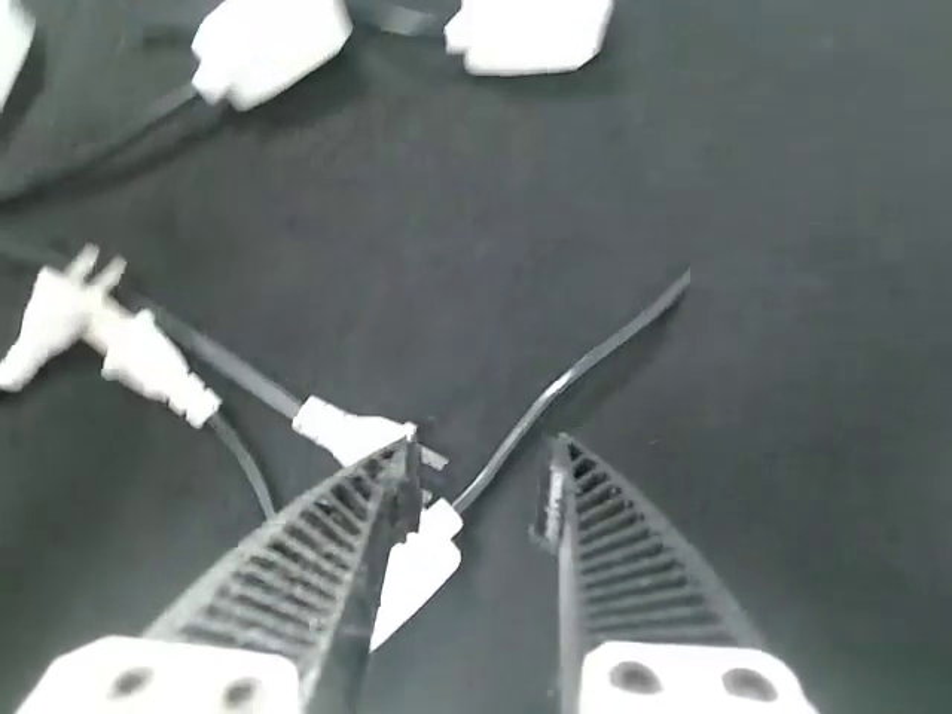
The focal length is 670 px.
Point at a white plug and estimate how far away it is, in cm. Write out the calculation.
Position in the image: (256, 45)
Edge pixels: (195, 55), (336, 55)
Size in pixels = 336 − 195 = 141 px
Physical size ≈ 5.0 cm
Depth = focal length × physical size / size in pixels = 670 × 5.0 / 141 = 23.8 cm
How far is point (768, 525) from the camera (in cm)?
23.7
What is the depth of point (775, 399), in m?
0.246
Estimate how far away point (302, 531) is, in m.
0.099
